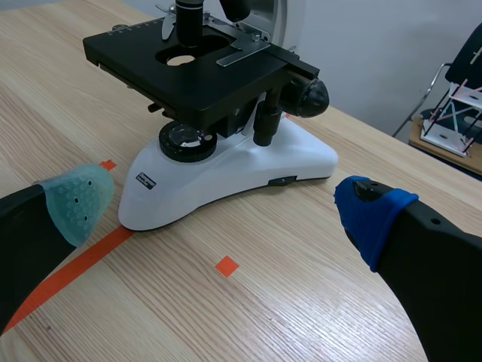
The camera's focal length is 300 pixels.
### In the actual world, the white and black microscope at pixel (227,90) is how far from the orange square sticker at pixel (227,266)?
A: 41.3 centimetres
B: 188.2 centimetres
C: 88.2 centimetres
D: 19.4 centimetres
D: 19.4 centimetres

